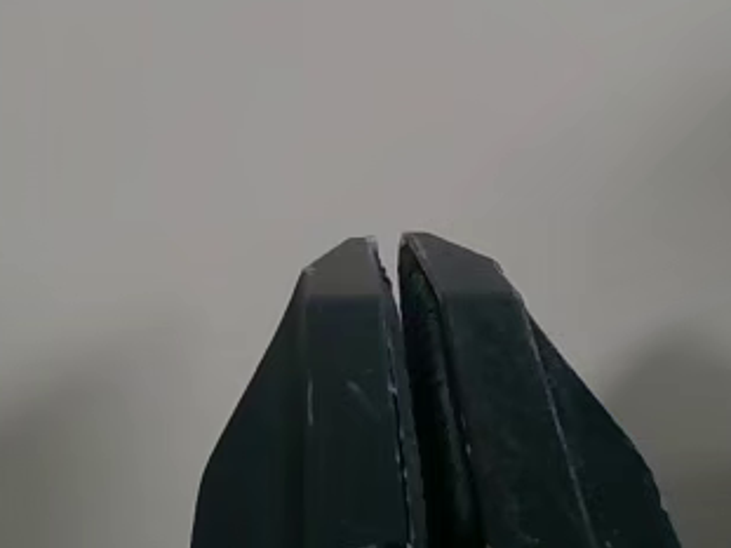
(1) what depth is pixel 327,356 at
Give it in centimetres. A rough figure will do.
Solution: 7 cm
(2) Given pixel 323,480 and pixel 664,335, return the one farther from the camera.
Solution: pixel 664,335
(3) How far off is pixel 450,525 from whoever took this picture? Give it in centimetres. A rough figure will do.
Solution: 6 cm
